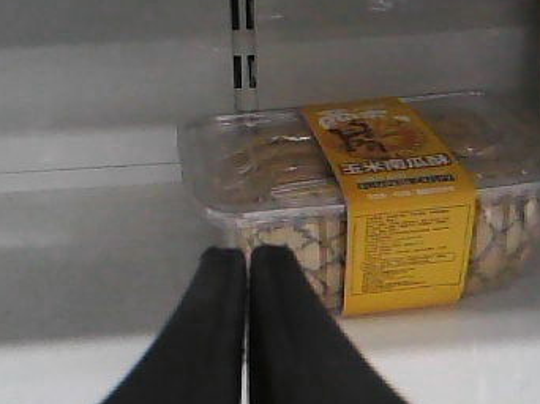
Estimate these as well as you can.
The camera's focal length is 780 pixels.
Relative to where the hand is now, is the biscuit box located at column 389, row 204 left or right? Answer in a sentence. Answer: Horizontally, the biscuit box located at column 389, row 204 is offset from the gripper to the right.
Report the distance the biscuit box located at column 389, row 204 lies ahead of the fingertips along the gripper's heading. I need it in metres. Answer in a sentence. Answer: The gripper's remaining advance to be level with the biscuit box located at column 389, row 204 is 0.287 m.
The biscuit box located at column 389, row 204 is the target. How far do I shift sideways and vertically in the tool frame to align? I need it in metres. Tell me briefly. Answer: It's 0.081 m to the right and 0.135 m down.
